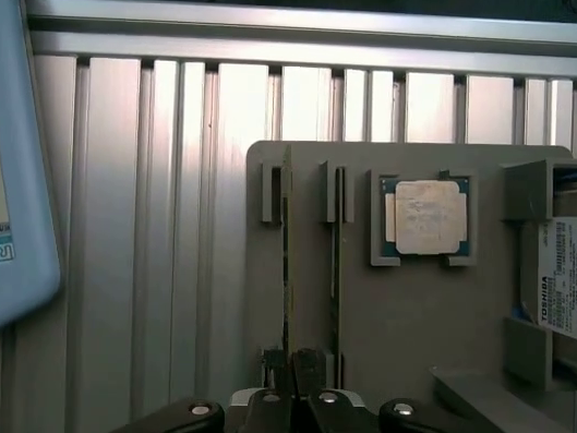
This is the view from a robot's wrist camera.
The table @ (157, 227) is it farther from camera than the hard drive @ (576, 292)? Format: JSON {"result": true}
